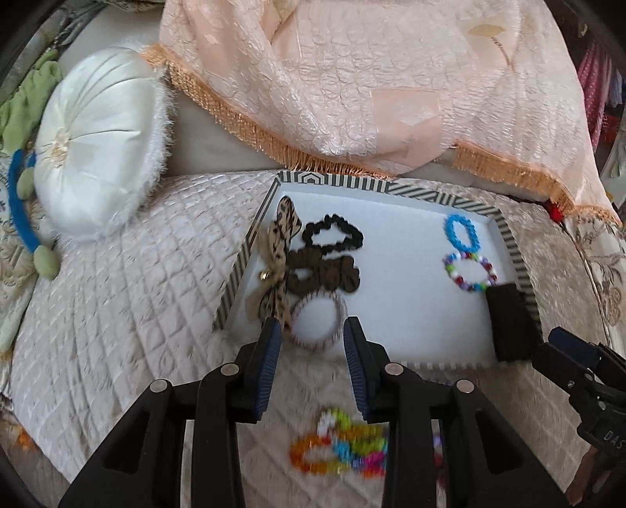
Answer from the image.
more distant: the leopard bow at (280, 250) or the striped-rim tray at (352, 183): the striped-rim tray
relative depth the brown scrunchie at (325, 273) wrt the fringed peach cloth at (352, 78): -3.8 cm
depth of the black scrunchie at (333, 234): 28.4 cm
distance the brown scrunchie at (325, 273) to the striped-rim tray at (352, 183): 14.4 cm
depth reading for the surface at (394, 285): 24.3 cm
